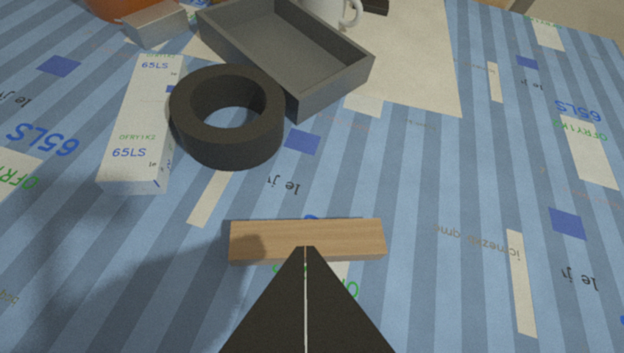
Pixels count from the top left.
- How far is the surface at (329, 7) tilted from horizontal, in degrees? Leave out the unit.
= 90
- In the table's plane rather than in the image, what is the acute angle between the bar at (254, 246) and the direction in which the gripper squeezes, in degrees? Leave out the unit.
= 3
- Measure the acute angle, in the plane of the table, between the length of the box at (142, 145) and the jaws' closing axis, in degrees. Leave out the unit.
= 85
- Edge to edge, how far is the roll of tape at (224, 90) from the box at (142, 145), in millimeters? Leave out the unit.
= 5
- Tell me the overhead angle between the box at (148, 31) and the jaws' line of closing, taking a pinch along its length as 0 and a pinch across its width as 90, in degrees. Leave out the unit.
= 52
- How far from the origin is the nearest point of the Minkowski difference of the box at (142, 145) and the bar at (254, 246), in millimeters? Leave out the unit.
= 78
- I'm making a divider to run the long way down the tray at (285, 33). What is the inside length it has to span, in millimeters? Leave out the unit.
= 190
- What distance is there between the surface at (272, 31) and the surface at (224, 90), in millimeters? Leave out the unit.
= 164
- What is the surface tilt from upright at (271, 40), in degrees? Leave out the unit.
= 90
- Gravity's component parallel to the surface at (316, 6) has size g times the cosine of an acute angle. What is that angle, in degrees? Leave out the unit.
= 0
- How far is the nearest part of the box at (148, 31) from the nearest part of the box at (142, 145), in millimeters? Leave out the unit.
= 44
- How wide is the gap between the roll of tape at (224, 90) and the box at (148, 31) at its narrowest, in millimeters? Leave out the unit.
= 128
